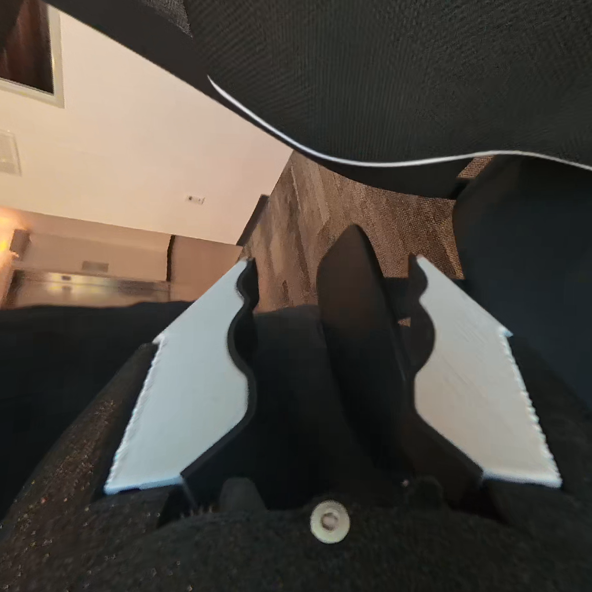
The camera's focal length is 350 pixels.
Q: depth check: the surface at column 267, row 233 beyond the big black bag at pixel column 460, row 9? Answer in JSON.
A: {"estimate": true}
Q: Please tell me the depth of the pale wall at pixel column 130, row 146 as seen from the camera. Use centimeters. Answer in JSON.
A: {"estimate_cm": 207.8}
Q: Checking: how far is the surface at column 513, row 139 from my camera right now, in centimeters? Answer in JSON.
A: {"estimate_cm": 23.7}
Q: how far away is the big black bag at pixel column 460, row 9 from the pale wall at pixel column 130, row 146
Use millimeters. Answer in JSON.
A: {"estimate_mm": 2255}
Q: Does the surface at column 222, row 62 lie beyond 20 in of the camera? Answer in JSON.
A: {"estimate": false}
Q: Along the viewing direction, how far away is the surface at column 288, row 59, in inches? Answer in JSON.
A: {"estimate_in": 8.4}
